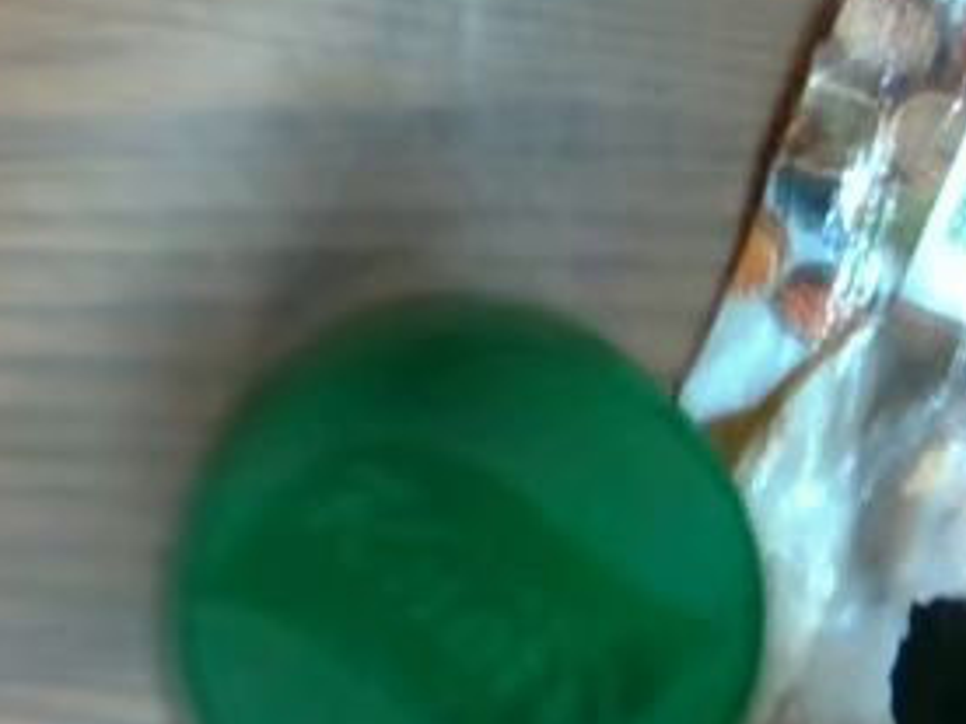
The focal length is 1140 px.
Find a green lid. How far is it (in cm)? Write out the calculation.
Pixel: (470, 589)
Opposite edges: (176, 584), (761, 584)
Size in the image = 761 - 176 = 585 px
True size ≈ 6.4 cm
Distance = focal length · true size / size in the image = 1140 · 6.4 / 585 = 12.5 cm
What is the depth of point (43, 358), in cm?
20.9
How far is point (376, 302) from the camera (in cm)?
20.9
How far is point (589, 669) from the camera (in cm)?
12.5
